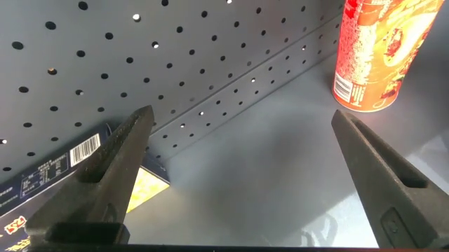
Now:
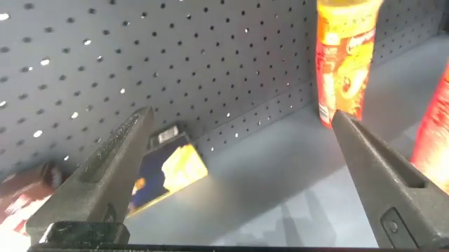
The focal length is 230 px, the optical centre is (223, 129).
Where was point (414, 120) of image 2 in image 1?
out of view
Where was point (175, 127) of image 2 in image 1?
[97, 136]
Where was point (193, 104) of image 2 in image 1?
[126, 90]
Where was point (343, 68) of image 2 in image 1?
[399, 11]
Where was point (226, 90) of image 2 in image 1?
[181, 60]
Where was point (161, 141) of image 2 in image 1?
[72, 165]
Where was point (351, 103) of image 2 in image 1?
[394, 74]
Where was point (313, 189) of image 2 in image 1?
[328, 218]
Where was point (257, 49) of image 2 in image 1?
out of view
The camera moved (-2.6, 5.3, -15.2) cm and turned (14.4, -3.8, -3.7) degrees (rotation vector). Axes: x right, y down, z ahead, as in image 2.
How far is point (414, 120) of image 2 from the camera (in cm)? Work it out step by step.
Same point in image 1: out of view, so can't triangulate
Depth by eye ≈ 37.2 cm
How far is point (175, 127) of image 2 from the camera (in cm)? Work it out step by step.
Same point in image 1: (97, 136)
Lens distortion: small
With the camera's turn undone = (97, 136) rotated by (-14.4, 3.8, 3.7) degrees = (110, 186)
Shift in x = 110 - 175 = -65 px
Pixels from centre = 110 - 223 = -113 px
Depth = (focal length * move right - pixels from centre * move ahead) / shift = (230 * (-2.6) - (-113) * (-15.2)) / (-65) = (-598 - 1717.6) / (-65) = -2315.6 / (-65) = 35.6 cm
